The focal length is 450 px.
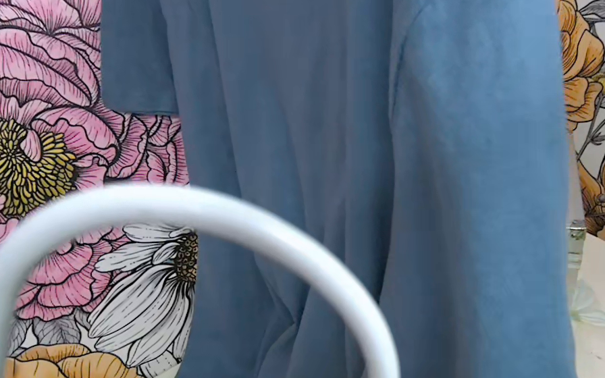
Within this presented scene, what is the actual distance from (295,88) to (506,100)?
16.4cm

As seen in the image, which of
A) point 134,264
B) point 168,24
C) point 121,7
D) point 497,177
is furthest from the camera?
point 134,264

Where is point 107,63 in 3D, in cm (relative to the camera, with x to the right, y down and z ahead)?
(-18.7, -11.3, 49.0)

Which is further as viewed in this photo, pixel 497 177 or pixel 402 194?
pixel 402 194

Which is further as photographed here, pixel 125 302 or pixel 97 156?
pixel 125 302

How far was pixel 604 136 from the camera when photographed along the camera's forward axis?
0.674 meters

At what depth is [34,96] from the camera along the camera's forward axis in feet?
1.579

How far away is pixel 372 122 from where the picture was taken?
0.178m

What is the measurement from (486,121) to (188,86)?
332 mm

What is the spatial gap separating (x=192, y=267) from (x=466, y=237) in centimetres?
52.0

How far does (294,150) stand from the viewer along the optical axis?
0.306 m

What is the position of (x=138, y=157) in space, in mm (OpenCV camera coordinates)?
(-178, -29, 543)

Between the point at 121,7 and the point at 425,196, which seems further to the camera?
the point at 121,7

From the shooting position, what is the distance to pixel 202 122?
42.6cm

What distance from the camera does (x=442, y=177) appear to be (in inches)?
5.52

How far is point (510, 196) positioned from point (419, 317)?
0.068 metres

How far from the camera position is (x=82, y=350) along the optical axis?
0.580 metres

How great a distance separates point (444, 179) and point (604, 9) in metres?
0.662

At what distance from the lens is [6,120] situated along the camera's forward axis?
477 millimetres

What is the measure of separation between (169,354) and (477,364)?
57.0 centimetres

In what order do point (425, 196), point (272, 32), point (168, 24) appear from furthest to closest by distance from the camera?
point (168, 24) → point (272, 32) → point (425, 196)

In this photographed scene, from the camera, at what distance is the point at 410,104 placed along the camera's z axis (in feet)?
0.479

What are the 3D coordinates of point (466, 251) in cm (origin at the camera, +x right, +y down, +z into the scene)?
(5.4, 1.9, 14.0)
